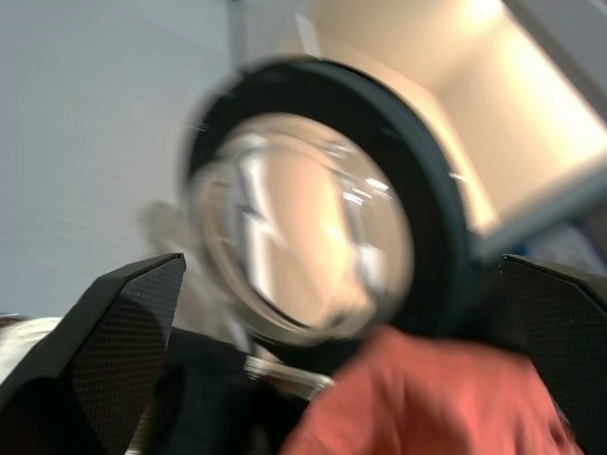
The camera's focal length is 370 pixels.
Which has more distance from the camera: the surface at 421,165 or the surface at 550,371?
The surface at 421,165

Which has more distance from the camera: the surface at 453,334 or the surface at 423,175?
The surface at 453,334

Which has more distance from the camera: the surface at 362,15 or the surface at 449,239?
The surface at 362,15

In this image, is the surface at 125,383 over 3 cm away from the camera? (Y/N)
Y

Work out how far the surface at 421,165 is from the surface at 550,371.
27.7 cm

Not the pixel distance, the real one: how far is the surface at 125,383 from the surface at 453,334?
39.4 cm

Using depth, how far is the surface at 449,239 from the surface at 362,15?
54.7 cm

